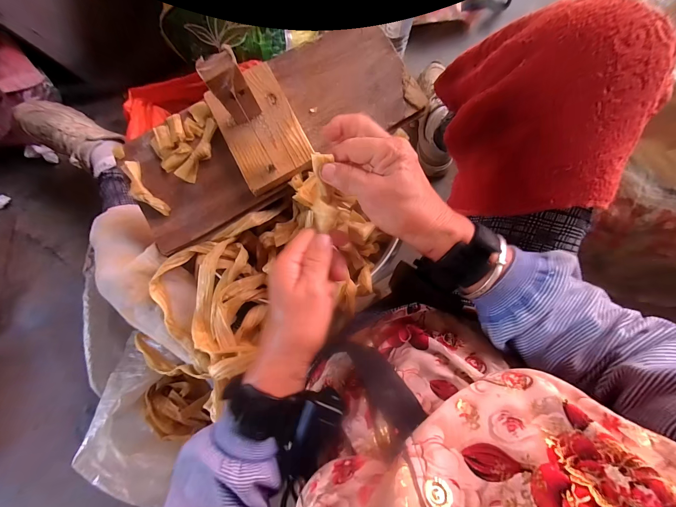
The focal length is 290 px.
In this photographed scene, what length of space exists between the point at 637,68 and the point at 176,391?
804 mm

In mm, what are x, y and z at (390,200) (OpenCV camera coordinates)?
(42, -42, 235)

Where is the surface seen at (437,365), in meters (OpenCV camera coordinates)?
(0.087, 0.098, 0.259)

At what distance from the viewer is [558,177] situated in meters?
0.269

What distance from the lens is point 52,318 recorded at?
2.476 ft

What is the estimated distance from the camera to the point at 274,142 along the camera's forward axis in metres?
0.362

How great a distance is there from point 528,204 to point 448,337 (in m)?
0.154

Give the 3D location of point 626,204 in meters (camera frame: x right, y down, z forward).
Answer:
(0.478, -0.081, 0.489)

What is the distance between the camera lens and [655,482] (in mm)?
120

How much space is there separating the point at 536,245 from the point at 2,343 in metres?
1.143

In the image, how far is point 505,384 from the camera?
20.0cm

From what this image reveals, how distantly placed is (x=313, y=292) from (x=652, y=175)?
598mm

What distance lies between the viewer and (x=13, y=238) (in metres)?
0.724

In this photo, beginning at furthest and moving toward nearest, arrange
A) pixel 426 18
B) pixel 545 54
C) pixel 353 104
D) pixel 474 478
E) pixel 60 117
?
pixel 426 18
pixel 60 117
pixel 353 104
pixel 545 54
pixel 474 478

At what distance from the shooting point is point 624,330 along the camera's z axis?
0.733 feet

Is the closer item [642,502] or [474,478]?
[642,502]

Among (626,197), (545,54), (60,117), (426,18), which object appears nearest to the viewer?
(545,54)

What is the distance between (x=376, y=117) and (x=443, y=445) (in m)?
0.353

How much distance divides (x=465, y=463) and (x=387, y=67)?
41.9cm

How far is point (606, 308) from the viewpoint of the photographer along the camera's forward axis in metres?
0.234

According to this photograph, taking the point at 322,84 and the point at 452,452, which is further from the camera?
the point at 322,84

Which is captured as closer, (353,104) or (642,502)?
(642,502)

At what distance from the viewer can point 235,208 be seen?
0.376 m
